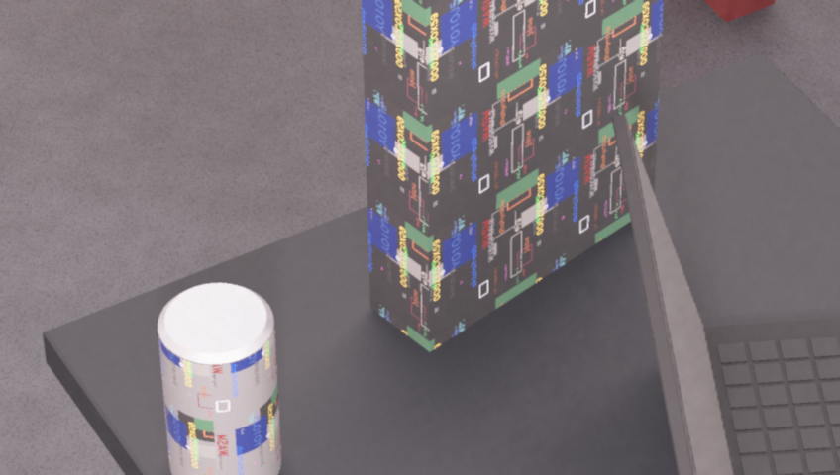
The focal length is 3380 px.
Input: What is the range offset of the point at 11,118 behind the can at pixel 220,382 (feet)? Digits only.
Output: 5.7
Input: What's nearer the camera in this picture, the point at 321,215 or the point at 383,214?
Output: point at 383,214
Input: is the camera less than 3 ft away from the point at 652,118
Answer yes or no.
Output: No
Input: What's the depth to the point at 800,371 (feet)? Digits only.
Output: 6.7
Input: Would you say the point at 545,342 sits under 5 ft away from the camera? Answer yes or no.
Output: No
